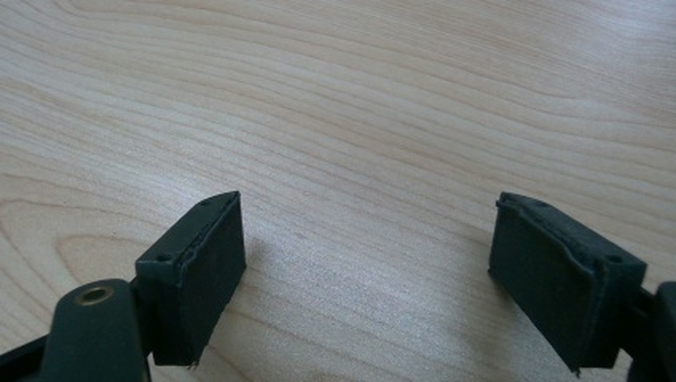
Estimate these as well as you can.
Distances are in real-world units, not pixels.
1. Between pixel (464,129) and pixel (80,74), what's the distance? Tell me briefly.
Around 6.2 in.
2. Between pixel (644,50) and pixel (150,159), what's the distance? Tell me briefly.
Around 8.1 in.
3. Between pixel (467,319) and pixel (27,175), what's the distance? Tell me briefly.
Around 5.9 in.
